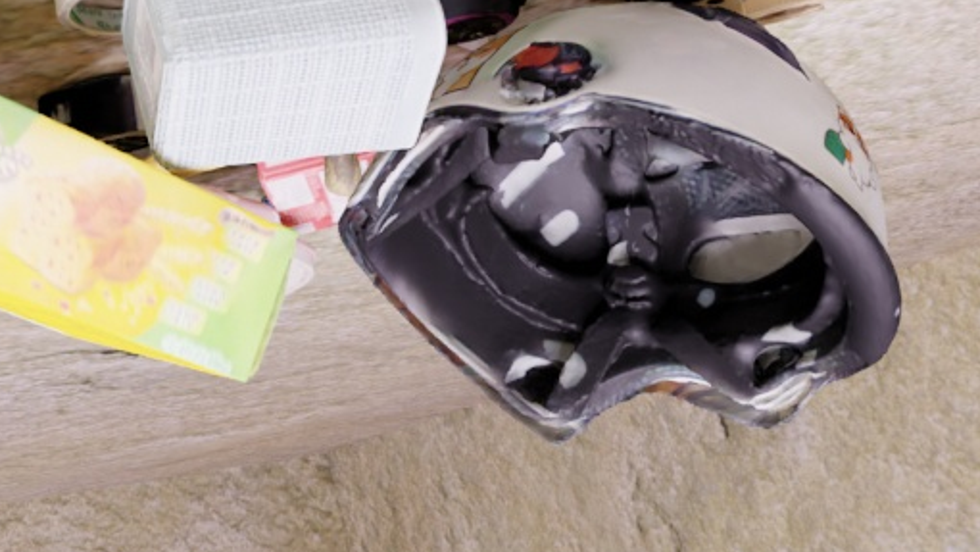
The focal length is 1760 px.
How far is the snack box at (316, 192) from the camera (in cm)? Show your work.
Opposite edges: (256, 169), (376, 156)
True span ≈ 7.6 cm
Apparent span = √((376 − 256)² + (169 − 156)²) = 121 px
Depth = focal length × true span ÷ apparent span = 1760 × 7.6 ÷ 121 = 110.5 cm
